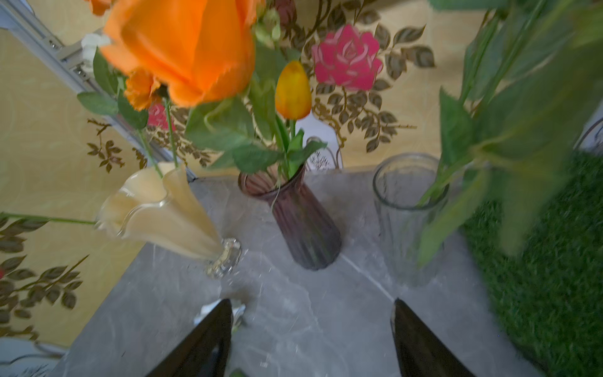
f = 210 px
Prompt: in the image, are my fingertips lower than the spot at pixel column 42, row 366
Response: No

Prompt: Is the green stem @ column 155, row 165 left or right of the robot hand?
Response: Left

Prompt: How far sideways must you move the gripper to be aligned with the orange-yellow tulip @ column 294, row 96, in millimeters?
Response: 14 mm to the left

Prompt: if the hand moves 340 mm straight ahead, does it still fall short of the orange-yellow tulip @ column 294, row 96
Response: No

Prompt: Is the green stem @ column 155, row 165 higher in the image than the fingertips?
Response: Yes

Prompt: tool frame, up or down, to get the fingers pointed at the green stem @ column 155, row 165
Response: Down

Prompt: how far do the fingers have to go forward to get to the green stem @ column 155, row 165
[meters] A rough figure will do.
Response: Roughly 0.29 m

